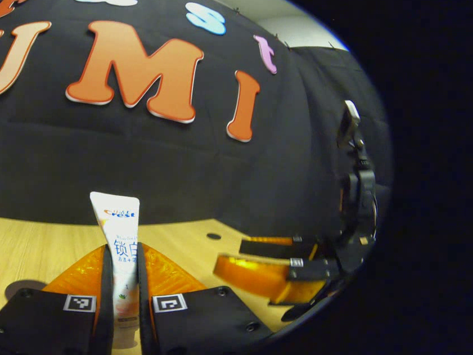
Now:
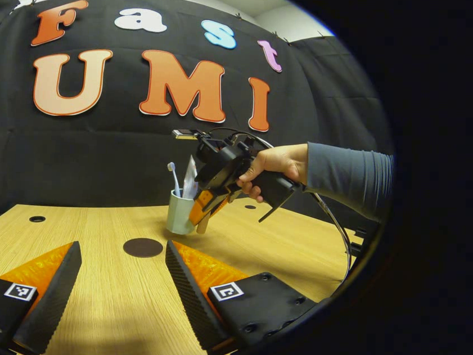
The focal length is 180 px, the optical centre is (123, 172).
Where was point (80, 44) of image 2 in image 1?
[22, 19]
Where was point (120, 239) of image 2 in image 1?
[8, 275]
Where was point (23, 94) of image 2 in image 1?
out of view
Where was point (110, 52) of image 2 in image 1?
[48, 24]
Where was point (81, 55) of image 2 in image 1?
[15, 30]
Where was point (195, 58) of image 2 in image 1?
[165, 35]
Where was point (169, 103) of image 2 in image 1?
[111, 87]
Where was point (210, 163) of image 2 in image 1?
moved
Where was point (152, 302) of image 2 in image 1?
out of view
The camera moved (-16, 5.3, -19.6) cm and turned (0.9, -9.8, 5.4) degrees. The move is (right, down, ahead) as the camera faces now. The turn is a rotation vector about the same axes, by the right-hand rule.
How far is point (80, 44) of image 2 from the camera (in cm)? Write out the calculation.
Match in image 1: (22, 19)
Lens distortion: too large to triangulate
Depth by eye ≈ 55.3 cm
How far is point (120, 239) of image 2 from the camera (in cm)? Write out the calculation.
Match in image 1: (8, 275)
Lens distortion: too large to triangulate
Depth by eye ≈ 46.8 cm
